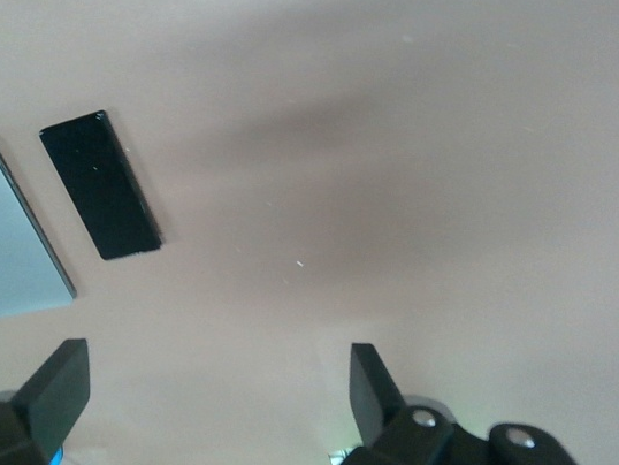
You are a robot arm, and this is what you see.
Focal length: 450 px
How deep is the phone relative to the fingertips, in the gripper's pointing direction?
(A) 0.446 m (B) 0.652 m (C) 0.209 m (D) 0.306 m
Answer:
(D) 0.306 m
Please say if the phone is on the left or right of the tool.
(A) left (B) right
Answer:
(A) left
